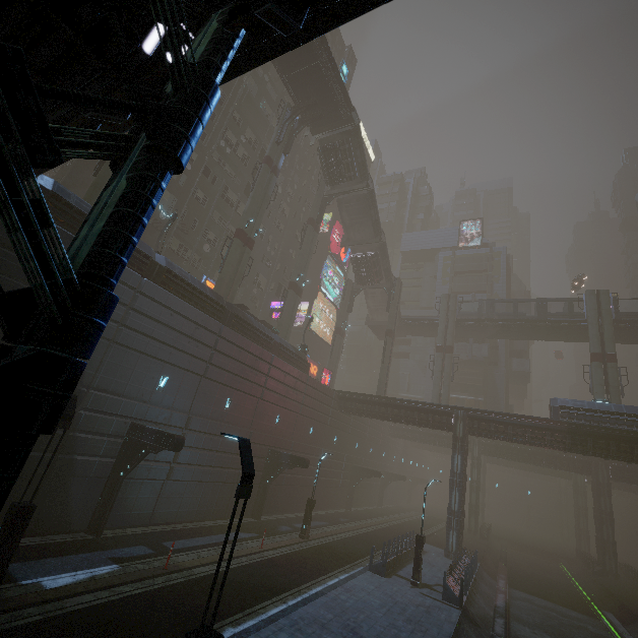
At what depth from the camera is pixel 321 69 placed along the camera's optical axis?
3067 cm

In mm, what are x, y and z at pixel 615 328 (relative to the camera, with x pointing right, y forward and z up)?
(34825, 38206, -1140)

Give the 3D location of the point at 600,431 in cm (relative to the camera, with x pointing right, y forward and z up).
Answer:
(2246, 2586, -894)

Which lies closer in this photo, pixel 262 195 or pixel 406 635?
pixel 406 635

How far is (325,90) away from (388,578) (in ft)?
131

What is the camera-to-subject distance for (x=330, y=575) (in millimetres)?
16722

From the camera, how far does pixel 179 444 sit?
48.3ft

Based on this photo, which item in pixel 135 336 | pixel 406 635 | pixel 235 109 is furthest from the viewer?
pixel 235 109

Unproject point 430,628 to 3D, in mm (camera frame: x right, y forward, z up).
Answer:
(4666, 13581, -12967)

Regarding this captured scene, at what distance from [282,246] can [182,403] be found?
30.2 meters

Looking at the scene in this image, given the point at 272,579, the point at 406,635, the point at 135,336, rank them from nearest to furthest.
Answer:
1. the point at 406,635
2. the point at 272,579
3. the point at 135,336

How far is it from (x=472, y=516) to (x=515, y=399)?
32.3 metres

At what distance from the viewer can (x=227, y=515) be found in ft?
73.6

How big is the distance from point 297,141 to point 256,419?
4115 centimetres

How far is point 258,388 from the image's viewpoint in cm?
2484

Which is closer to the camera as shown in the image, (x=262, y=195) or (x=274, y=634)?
(x=274, y=634)

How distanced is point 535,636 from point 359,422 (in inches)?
1001

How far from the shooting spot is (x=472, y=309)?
55.1m

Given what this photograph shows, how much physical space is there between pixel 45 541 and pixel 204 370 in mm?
10107

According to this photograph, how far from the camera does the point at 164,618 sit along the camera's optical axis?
1000 cm

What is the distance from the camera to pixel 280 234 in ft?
150

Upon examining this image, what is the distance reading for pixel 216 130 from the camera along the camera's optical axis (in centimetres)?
3551

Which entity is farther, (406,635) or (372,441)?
(372,441)
